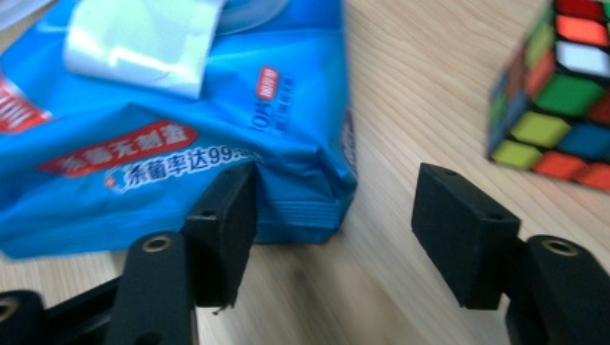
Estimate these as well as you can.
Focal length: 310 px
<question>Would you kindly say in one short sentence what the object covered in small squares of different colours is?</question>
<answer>It is a puzzle cube.</answer>
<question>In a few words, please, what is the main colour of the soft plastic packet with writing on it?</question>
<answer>Bright blue</answer>
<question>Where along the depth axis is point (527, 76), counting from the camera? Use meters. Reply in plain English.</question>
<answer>About 0.133 metres from the camera.</answer>
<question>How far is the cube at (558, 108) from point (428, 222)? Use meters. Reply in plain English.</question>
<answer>Around 0.080 metres, point to point.</answer>
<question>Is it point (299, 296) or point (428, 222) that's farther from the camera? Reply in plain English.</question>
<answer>The farther one is point (299, 296).</answer>
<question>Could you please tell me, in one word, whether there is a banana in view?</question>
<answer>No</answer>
